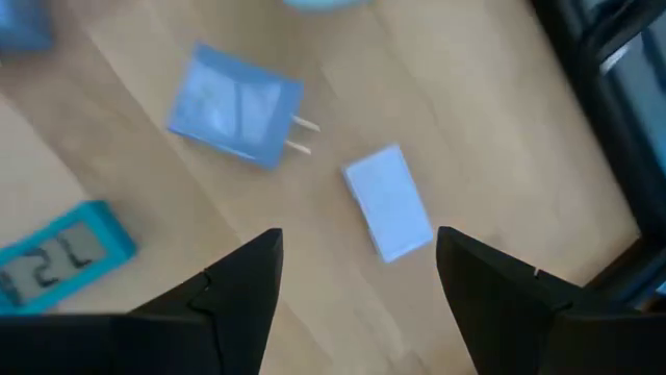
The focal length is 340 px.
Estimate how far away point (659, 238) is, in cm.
24.8
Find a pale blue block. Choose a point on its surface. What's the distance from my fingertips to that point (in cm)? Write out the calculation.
Where the fingertips would meet: at (363, 243), depth ≈ 10.9 cm
Pale blue block: at (380, 182), depth ≈ 19.4 cm
Ahead = object depth − fingertip depth = 19.4 − 10.9 = 8.5 cm
Right of the fingertips ≈ 1.8 cm
Down from the fingertips ≈ -2.0 cm
Total distance = √(ahead² + right² + down²) = √(8.5² + 1.8² + (-2.0)²) = 8.9 cm
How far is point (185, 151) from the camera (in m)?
0.183
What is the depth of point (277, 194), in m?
0.196
